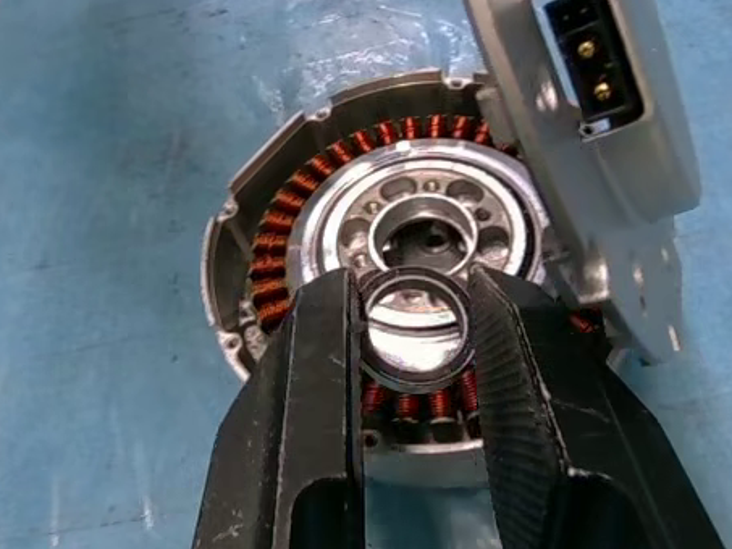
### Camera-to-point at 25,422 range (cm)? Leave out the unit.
15.4

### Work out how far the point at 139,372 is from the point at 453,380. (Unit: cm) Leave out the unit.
8.7

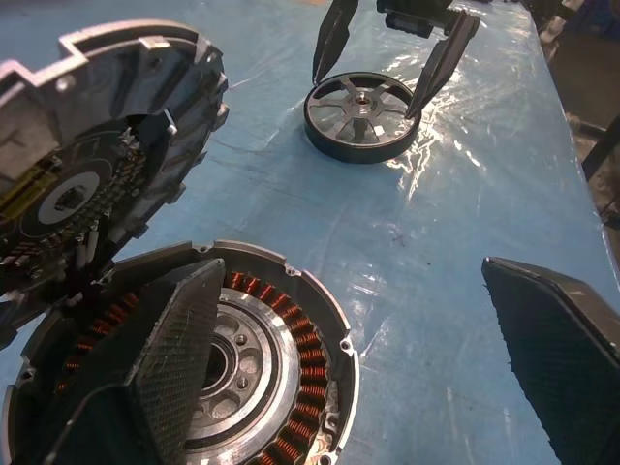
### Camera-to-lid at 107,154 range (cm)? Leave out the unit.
8.2

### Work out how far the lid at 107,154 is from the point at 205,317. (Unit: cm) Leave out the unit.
4.4

